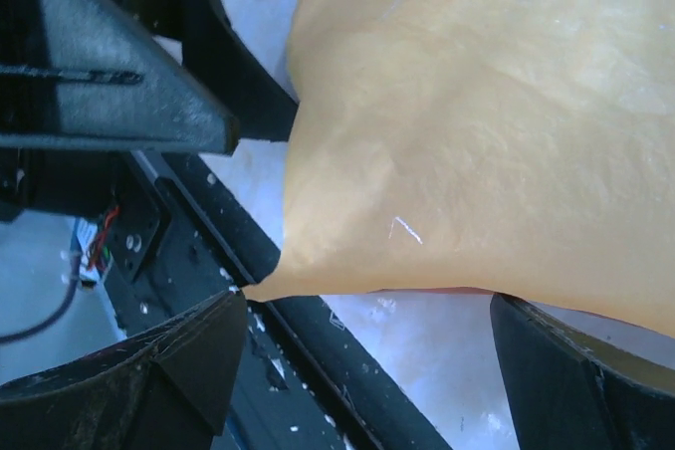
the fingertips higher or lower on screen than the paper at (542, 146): lower
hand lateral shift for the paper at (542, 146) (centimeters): 7.2 to the right
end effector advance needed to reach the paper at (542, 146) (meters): 0.062
